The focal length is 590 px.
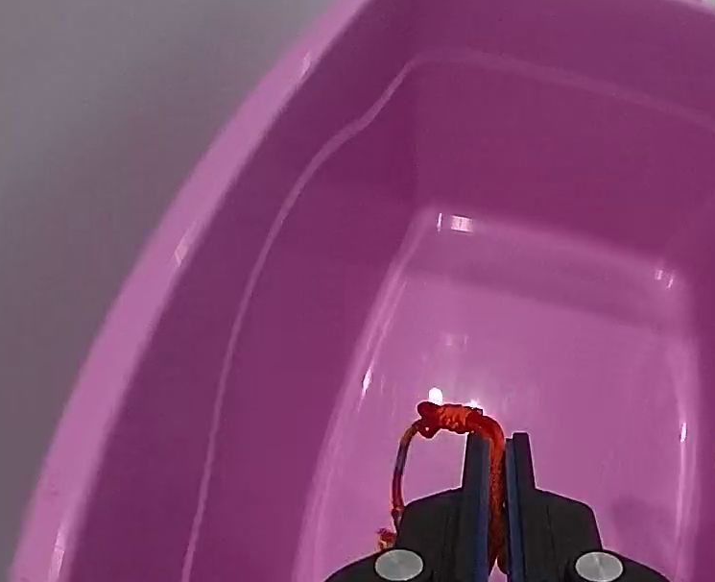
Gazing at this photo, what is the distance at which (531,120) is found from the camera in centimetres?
31.4

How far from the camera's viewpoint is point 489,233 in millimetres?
377

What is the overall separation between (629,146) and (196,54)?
9.31 inches

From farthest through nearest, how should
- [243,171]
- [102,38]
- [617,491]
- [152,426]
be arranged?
[617,491]
[102,38]
[243,171]
[152,426]

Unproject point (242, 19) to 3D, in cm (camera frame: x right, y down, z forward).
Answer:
(-6.2, -13.1, 26.5)

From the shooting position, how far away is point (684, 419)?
0.30 meters

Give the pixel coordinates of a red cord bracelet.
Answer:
[448, 424]

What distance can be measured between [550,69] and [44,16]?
245 millimetres

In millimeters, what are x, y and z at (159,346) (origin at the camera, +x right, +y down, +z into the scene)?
(-51, 13, 143)

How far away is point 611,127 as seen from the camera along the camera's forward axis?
298mm

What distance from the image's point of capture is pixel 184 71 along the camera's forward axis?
243mm

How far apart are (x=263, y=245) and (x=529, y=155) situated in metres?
0.20

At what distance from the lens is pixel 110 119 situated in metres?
0.21

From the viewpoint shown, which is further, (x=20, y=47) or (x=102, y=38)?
(x=102, y=38)

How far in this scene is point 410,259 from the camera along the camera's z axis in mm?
369

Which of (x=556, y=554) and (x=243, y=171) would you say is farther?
(x=243, y=171)

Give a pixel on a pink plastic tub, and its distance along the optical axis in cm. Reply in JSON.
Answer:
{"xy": [209, 275], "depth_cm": 16.3}

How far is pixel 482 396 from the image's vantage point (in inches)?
12.41

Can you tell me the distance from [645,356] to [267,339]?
235mm
